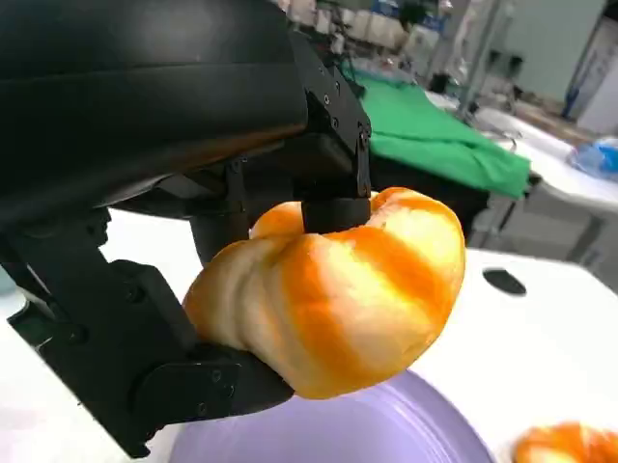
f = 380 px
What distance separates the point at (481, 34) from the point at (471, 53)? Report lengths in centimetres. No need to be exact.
Estimated: 6 centimetres.
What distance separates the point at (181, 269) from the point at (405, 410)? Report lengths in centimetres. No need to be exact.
Estimated: 24 centimetres.
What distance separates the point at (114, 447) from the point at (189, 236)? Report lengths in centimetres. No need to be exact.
Estimated: 24 centimetres.
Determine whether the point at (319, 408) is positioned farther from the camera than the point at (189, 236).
No
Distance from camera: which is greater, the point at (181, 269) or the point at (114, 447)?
The point at (181, 269) is more distant.
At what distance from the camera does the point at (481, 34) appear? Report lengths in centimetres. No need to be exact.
Around 111 centimetres.
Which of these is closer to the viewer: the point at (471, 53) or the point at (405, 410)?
The point at (405, 410) is nearer the lens.
